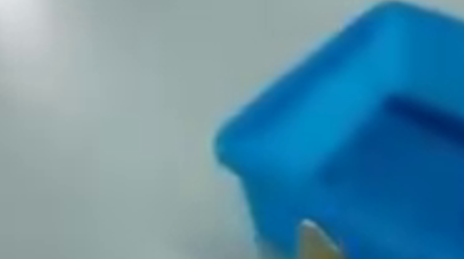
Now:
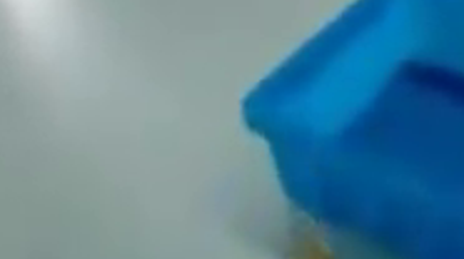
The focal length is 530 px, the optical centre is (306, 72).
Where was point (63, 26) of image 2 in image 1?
[35, 31]
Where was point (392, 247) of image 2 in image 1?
out of view
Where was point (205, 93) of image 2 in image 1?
[178, 115]
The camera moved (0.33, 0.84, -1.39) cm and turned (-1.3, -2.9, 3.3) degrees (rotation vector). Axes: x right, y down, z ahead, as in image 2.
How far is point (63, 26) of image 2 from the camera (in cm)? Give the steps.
Same point in image 1: (35, 31)
Lens distortion: too large to triangulate
Depth ≈ 40.4 cm
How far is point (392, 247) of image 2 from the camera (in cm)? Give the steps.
Same point in image 1: out of view, so can't triangulate
Depth ≈ 19.8 cm
